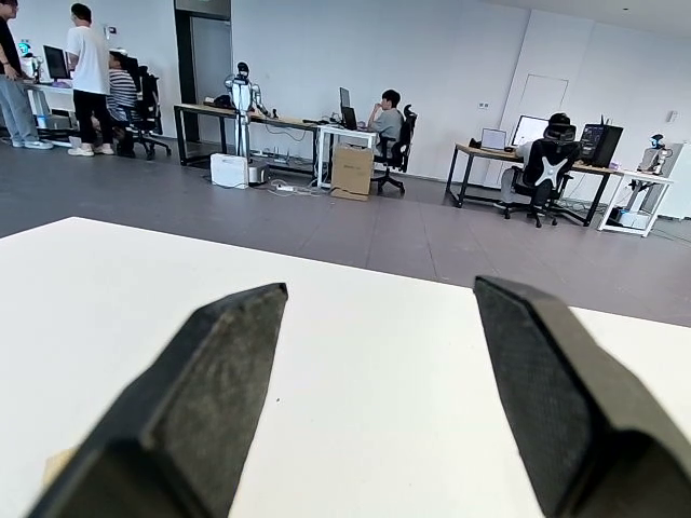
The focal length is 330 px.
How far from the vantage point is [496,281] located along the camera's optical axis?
9.1cm

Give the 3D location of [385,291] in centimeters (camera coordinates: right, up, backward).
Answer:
(3.0, -2.3, -47.4)

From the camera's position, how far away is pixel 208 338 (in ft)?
0.207

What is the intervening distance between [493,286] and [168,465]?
79mm

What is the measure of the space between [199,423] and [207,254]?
49.6 centimetres

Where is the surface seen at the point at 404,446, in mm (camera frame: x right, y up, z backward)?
(30, -132, -253)

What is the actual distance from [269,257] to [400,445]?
361 millimetres

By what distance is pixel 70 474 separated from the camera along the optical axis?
0.044 meters

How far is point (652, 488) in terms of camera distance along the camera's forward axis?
0.047 meters

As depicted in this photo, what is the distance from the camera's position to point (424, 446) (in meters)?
0.256

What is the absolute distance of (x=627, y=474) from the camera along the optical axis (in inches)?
1.97

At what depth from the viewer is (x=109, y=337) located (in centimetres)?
31.3

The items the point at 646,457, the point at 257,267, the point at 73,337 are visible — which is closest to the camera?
the point at 646,457

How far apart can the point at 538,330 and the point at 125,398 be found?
0.249 ft

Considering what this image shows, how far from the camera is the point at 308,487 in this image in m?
0.215

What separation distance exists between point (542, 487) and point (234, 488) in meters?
0.064

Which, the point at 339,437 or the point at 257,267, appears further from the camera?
the point at 257,267

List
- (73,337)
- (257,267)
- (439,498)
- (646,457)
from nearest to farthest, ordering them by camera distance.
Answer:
(646,457)
(439,498)
(73,337)
(257,267)

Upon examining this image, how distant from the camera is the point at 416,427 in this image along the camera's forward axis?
0.890 feet

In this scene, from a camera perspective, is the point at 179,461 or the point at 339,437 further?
the point at 339,437

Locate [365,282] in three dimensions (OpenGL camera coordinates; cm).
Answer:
(0.0, -1.0, -49.4)

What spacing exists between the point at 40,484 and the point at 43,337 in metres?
0.162

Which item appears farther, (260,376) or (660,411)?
(260,376)
